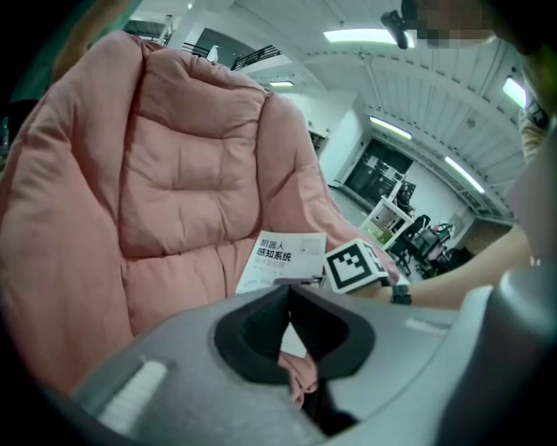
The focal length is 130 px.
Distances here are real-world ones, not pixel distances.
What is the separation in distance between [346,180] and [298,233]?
5.11 meters

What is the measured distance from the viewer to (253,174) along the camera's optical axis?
0.37 metres

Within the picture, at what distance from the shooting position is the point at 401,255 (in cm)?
198.2

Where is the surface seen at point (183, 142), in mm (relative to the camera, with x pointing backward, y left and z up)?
(-234, 229, 179)

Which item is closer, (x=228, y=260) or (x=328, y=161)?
(x=228, y=260)

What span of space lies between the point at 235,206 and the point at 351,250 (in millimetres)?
283

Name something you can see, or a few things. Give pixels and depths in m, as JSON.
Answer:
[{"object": "book", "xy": [283, 258], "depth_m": 0.305}]

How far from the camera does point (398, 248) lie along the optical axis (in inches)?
82.17

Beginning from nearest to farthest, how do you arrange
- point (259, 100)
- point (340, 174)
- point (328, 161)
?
point (259, 100)
point (328, 161)
point (340, 174)

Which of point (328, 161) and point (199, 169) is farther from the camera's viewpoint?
point (328, 161)

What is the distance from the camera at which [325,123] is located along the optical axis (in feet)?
9.49

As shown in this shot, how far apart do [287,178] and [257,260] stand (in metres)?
0.24

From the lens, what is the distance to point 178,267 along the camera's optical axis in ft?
0.70

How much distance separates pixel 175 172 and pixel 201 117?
0.479 ft

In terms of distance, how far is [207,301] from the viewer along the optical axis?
212 mm

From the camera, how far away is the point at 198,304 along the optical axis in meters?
0.20

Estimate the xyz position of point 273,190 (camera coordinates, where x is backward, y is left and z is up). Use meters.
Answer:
(-0.376, 0.026, 0.087)

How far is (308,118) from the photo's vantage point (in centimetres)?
310.3
